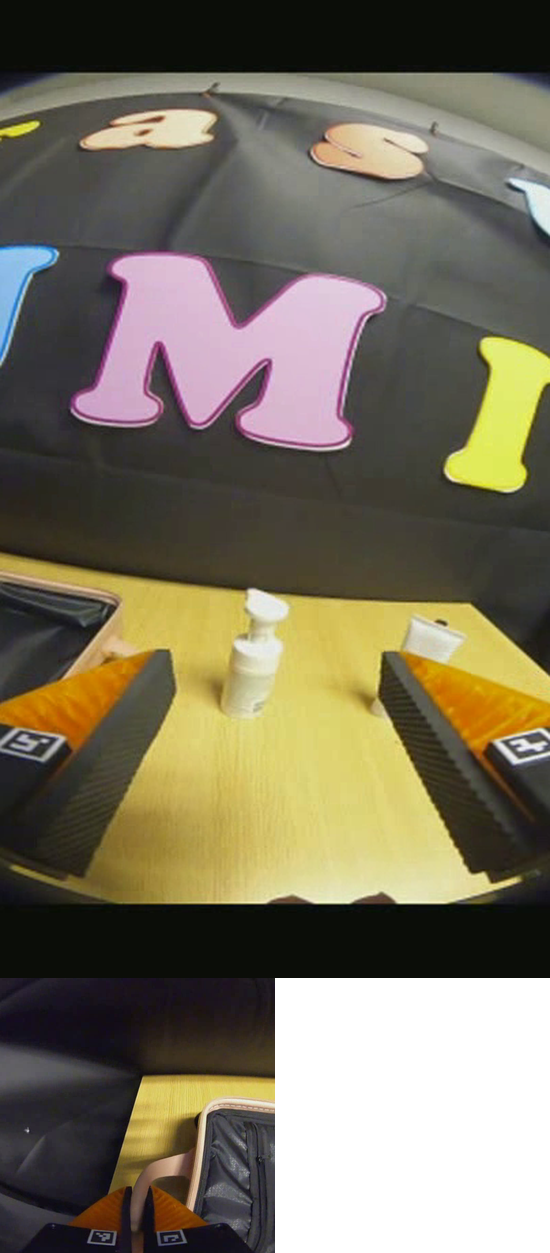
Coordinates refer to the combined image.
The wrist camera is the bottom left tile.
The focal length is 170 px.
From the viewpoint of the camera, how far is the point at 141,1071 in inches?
12.95

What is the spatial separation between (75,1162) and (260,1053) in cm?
42.1

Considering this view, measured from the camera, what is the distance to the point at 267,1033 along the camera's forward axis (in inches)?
6.37

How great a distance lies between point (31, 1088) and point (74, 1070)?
95 millimetres

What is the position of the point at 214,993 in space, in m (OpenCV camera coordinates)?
(0.086, -0.158, 0.126)

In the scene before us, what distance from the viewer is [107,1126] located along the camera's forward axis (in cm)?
34.8

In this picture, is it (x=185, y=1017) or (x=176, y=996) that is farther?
(x=185, y=1017)

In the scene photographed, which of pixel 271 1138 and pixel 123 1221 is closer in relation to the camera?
pixel 123 1221

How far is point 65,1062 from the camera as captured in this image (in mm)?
271

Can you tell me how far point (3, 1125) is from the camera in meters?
0.272

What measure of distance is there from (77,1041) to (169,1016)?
14.6cm

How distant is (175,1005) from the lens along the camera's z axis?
0.159 m

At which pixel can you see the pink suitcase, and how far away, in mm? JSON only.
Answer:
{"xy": [274, 1167], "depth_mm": 144}

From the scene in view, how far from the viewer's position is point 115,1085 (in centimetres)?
35.6

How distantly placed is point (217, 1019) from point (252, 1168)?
214mm

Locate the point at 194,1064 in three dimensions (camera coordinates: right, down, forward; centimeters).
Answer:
(10.4, -10.6, 28.5)

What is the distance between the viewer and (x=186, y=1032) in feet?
0.668
